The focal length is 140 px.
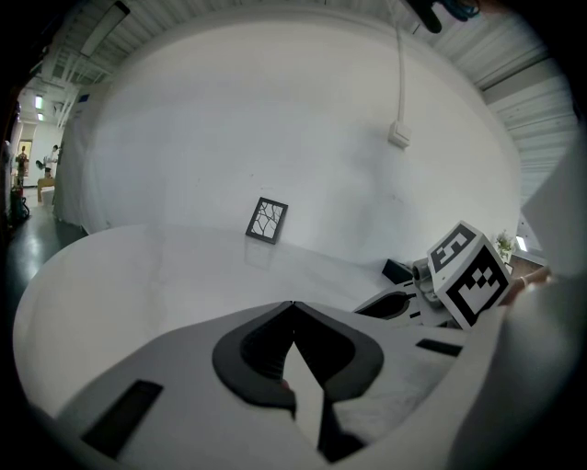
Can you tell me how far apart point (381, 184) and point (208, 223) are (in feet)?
2.398

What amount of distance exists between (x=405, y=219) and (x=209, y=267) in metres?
0.694

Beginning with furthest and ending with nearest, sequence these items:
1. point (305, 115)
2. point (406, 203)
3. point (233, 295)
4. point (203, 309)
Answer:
1. point (406, 203)
2. point (305, 115)
3. point (233, 295)
4. point (203, 309)

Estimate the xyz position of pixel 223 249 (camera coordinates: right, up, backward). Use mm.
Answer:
(-175, -37, -323)

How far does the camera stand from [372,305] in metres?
0.174

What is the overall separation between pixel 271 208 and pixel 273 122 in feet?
1.141

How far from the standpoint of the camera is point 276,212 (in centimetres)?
50.0

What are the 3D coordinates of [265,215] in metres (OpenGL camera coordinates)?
(-0.102, 0.070, -0.496)

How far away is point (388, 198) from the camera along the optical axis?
486 millimetres

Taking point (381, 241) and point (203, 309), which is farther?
point (381, 241)

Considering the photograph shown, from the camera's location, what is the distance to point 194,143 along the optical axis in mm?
483

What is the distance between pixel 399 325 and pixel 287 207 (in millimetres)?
464

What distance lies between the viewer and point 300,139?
0.467 metres

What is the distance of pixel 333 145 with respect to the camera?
464 mm

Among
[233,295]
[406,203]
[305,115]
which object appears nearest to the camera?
[233,295]

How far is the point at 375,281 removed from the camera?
1.380 feet

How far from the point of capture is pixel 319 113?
441 mm

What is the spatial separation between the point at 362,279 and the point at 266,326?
42.2cm

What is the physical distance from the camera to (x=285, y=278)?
290 mm

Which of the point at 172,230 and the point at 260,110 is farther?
the point at 260,110

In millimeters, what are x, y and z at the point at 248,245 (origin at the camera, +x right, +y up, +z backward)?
(-135, -31, -408)

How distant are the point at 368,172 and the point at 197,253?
0.608 m

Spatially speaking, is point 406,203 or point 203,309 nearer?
point 203,309
